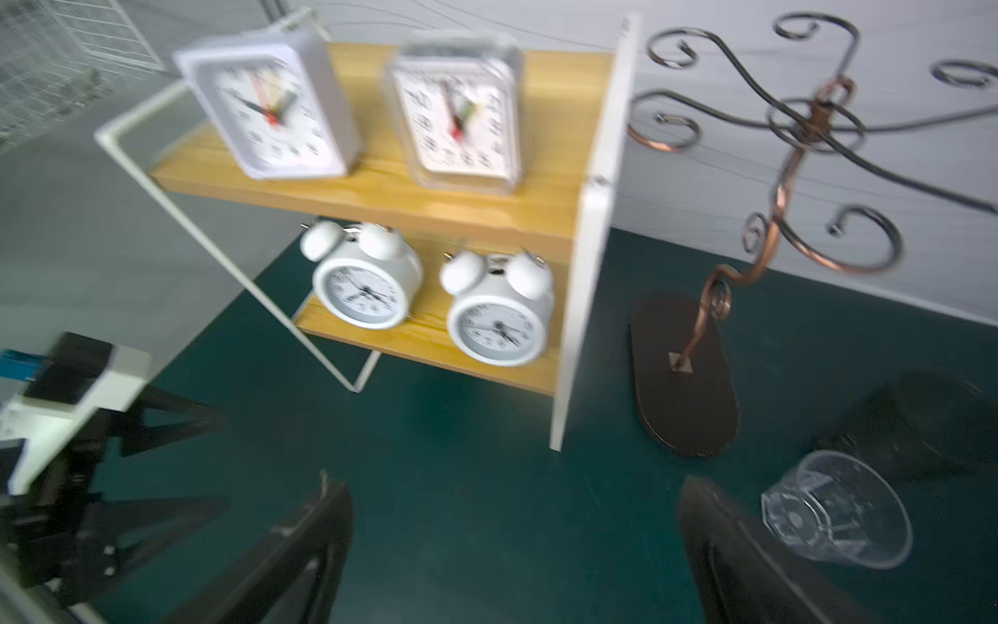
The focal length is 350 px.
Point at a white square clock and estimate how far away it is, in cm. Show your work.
Position in the image: (261, 79)
Edge pixels: (217, 129), (338, 82)
Apparent size = sqrt((338 - 217)^2 + (129 - 82)^2) = 130 px
Physical size ≈ 6.7 cm
Distance from the camera = focal length * physical size / apparent size = 350 * 6.7 / 130 = 18.0 cm
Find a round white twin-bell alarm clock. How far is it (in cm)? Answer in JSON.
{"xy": [369, 271], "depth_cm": 29.7}
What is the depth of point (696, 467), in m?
0.418
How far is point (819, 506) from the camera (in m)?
0.344
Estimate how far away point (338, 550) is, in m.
0.088
